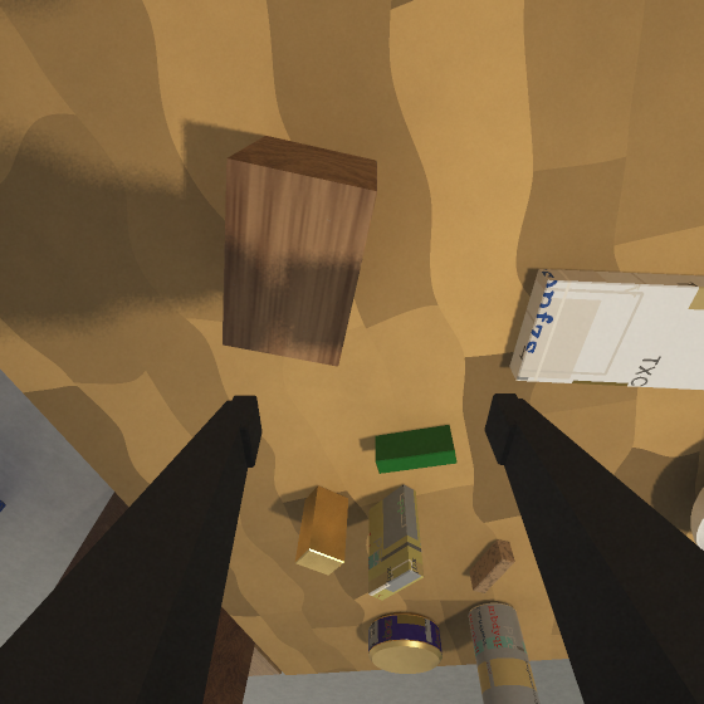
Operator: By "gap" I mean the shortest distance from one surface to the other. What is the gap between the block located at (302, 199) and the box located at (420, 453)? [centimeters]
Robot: 11.6
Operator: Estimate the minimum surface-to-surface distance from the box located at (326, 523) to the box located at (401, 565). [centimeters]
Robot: 2.4
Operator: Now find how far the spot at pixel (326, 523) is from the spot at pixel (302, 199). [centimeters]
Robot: 26.6
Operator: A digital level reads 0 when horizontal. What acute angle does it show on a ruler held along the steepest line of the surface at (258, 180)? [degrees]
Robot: 0
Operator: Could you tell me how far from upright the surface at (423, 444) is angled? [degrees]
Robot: 0
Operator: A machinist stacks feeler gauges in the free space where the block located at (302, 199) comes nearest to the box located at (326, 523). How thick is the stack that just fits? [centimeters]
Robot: 17.9
